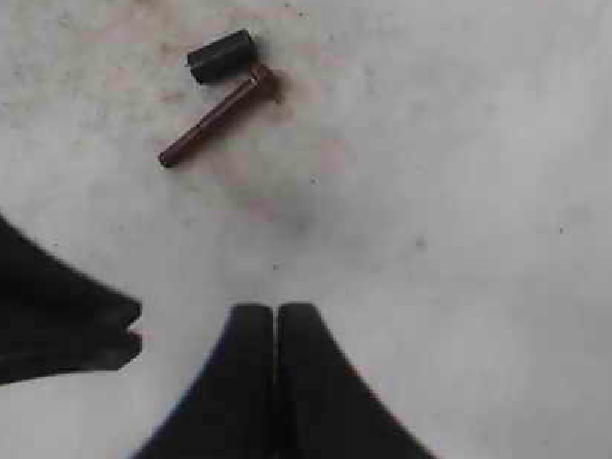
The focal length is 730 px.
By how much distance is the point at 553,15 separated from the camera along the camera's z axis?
33.8 cm

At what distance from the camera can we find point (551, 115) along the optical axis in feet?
1.095

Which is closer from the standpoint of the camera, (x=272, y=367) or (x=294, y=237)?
(x=272, y=367)

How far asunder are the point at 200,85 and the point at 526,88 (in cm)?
16.2

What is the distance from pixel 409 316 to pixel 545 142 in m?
0.100

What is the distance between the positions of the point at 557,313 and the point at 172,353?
0.180 metres

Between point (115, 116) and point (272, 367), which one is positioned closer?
point (272, 367)

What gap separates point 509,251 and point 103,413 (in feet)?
0.693

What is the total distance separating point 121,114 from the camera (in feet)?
1.267

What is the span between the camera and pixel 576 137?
33.0 cm

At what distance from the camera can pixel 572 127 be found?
13.03 inches

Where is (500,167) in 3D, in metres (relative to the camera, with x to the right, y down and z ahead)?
(0.089, -0.029, 0.337)

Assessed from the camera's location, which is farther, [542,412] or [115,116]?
[115,116]

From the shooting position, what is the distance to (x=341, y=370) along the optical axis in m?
0.096

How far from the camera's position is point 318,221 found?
355mm

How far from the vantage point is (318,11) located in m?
0.366

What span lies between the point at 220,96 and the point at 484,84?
13.2cm

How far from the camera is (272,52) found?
36.9 centimetres

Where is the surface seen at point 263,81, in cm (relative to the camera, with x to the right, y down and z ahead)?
(-2.1, -7.3, 35.5)

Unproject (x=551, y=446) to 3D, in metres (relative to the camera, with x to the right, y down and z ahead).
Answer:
(0.101, 0.089, 0.321)

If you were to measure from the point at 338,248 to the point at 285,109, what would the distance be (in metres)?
0.075

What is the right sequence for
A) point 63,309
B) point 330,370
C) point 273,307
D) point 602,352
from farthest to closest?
point 273,307 → point 602,352 → point 63,309 → point 330,370

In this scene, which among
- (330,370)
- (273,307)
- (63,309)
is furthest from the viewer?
(273,307)
